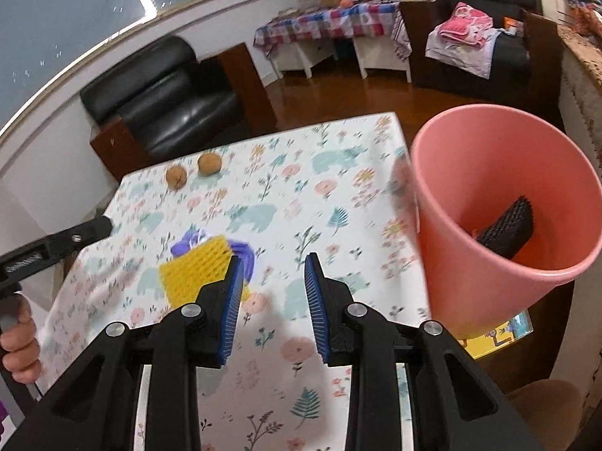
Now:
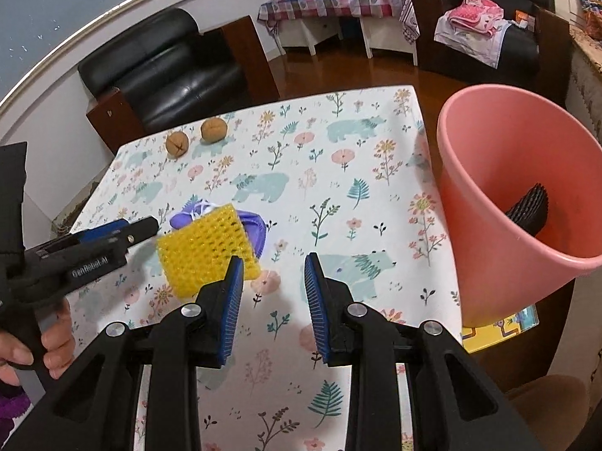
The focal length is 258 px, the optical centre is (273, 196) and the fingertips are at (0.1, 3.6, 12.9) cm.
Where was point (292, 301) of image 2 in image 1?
[277, 318]
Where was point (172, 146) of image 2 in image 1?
[172, 178]
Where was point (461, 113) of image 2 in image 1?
[437, 137]
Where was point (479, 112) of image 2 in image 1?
[457, 133]
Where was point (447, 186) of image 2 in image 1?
[418, 211]
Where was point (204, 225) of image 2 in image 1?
[200, 253]
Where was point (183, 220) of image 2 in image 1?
[182, 249]
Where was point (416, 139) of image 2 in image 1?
[393, 167]
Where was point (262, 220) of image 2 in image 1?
[251, 249]
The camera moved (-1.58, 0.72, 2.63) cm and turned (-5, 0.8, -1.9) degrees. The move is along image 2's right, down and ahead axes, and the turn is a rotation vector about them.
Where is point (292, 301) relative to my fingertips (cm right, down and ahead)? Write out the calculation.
Match in image 1: (277, 318)
Lens distortion: too large to triangulate
Estimated depth ≈ 16.7 cm
Right of the camera ≈ 1.3 cm
Down from the camera ≈ 7.2 cm
From the fingertips = (right, down, depth) − fingertips = (1.3, 7.2, 16.7) − (0.1, 3.6, 12.9) = (1.2, 3.6, 3.8) cm
Between the fingers? no
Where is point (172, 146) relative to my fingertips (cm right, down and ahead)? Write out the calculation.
Match in image 1: (172, 178)
Lens distortion: small
Without the rotation = (172, 178) rotated by (5, -0.8, 1.9) degrees = (168, 152)
Disparity in y = 152 − 146 = 6 px, too small to triangulate
Estimated depth ≈ 33.4 cm
Right of the camera ≈ -14.0 cm
Down from the camera ≈ -6.9 cm
From the fingertips = (right, down, depth) − fingertips = (-14.0, -6.9, 33.4) − (0.1, 3.6, 12.9) = (-14.1, -10.5, 20.5) cm
Between the fingers? no
